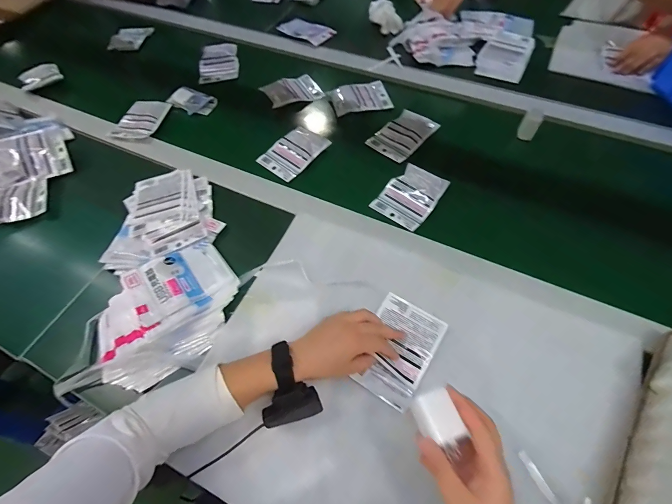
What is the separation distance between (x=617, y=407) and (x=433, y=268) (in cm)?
27.5

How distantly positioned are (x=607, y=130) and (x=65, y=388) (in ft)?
3.429

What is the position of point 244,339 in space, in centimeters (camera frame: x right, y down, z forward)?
(-13.4, 12.7, 48.9)

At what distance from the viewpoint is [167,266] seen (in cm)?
52.6

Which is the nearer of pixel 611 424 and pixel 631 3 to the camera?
pixel 611 424

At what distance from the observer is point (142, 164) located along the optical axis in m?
0.786

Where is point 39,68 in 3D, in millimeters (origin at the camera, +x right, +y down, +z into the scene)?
(-715, -442, 806)

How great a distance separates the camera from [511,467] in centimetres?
39.8

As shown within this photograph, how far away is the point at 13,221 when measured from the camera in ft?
2.013

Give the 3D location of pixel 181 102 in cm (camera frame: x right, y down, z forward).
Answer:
(-35.2, -33.9, 75.9)

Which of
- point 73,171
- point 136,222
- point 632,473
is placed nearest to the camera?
point 632,473

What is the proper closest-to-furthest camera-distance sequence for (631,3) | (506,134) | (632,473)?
(632,473) < (506,134) < (631,3)

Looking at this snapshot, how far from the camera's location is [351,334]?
0.428m

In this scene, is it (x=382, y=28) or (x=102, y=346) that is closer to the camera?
(x=102, y=346)

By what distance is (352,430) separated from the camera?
0.435 metres

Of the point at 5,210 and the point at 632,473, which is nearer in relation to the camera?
the point at 632,473

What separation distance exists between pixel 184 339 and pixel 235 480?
0.641 feet

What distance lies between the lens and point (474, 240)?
0.827m

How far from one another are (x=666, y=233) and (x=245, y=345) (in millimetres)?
759

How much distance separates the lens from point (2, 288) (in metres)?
0.708

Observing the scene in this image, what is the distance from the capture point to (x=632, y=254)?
63.6 cm

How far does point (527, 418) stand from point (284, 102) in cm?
73.6

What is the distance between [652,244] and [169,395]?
83.8 cm
